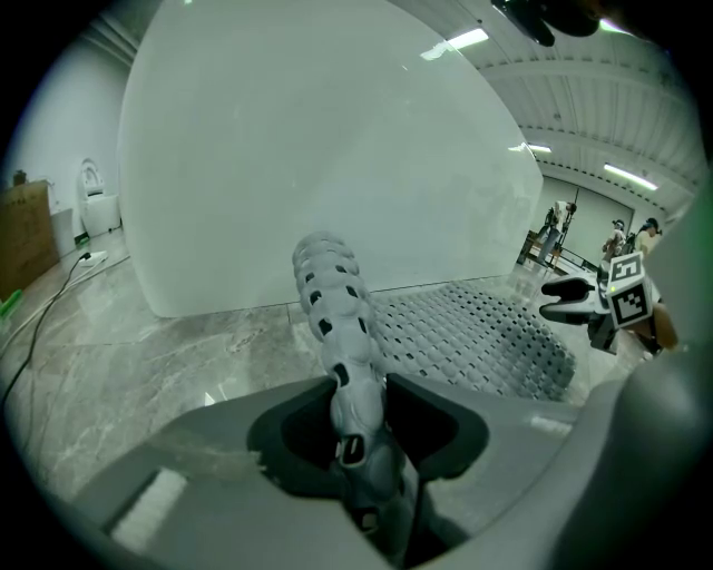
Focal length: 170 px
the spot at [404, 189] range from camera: 25.3 centimeters
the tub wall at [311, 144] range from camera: 16.5 centimeters
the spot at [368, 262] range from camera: 29.6 centimeters
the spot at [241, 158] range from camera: 14.0 centimeters
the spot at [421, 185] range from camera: 26.1 centimeters
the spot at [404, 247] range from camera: 31.7 centimeters
